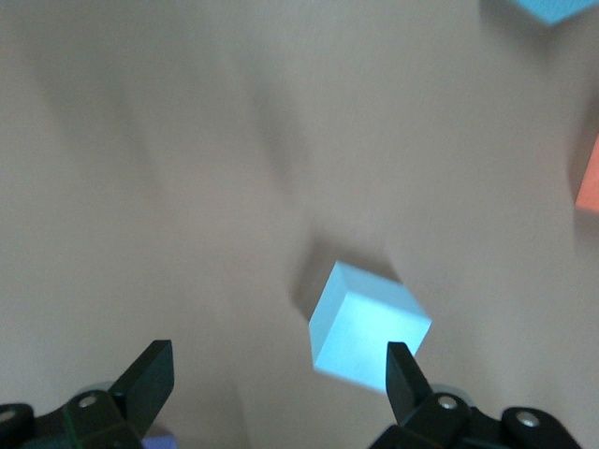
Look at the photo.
Q: the light blue block at 365,311 how wide
(Unit: cm) Digits only.
A: 8.0
Q: Depth-wise, which is further back, the orange block at 585,194 or the light blue block at 365,311?
A: orange block
Q: Length of the straight line joining the light blue block at 365,311 and the orange block at 585,194 in cm? Digits only.
A: 19.6
